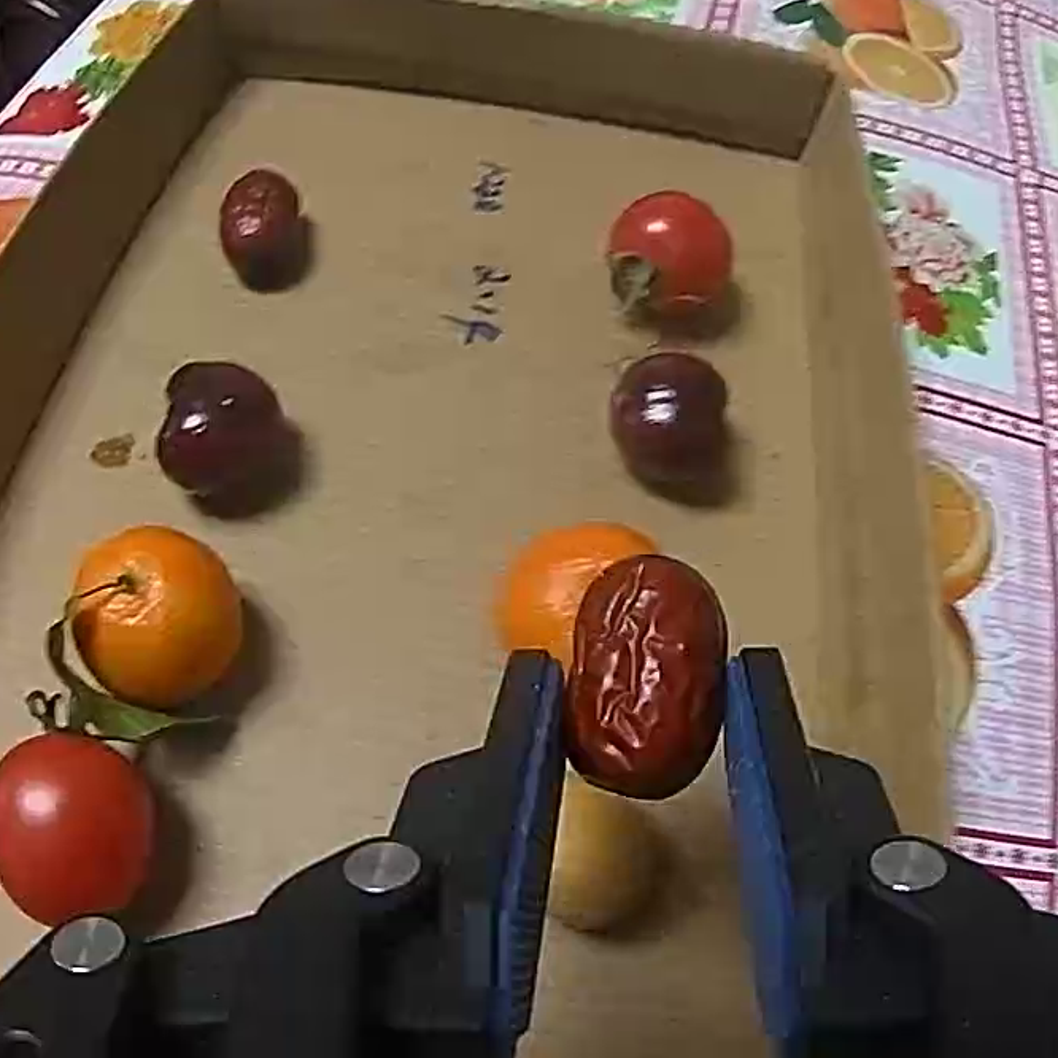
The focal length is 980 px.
(1) From this photo, how wide is the wrinkled red date seen at <650, 621>? A rough figure will do.
Solution: 2 cm.
(2) Sanity check: how long is the wrinkled red date seen at <650, 621> really? A rough figure will do.
Solution: 3 cm.
(3) What's the distance to the red tomato seen at <67, 809> from the camera position? A rough figure will do.
Solution: 13 cm.
(4) What depth does the camera see the wrinkled red date seen at <650, 621> at? A rough figure will do.
Solution: 12 cm.
